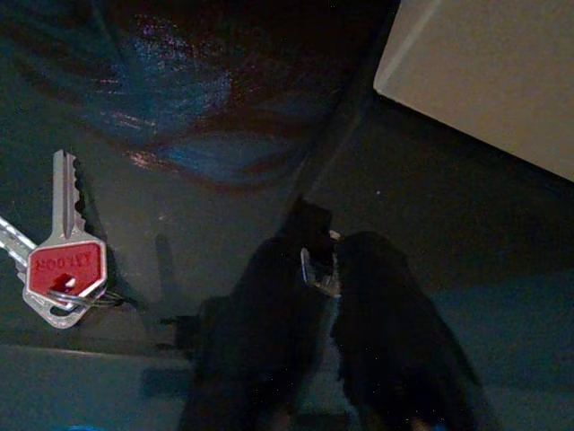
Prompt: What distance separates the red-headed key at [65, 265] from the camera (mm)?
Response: approximately 107 millimetres

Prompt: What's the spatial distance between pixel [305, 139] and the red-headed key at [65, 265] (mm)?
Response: approximately 92 millimetres

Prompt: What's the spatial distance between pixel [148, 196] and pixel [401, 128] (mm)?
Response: approximately 104 millimetres

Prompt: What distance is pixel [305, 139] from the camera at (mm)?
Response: approximately 141 millimetres

